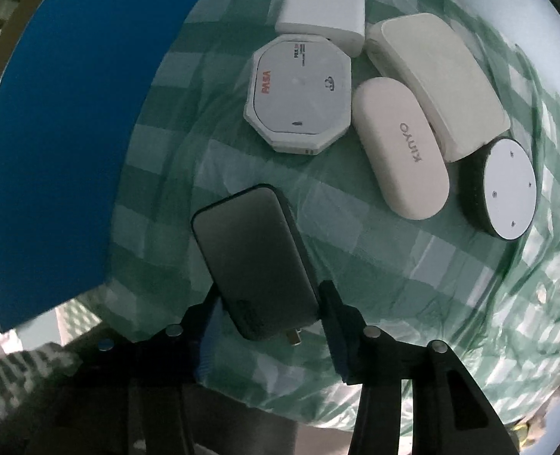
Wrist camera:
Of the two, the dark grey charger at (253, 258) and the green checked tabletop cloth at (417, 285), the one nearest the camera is the dark grey charger.
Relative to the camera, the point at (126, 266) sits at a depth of 14.6 cm.
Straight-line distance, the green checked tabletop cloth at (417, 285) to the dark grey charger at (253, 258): 10.2 cm.
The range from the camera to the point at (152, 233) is 14.0 cm.
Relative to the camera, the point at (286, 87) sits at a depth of 10.1 cm.
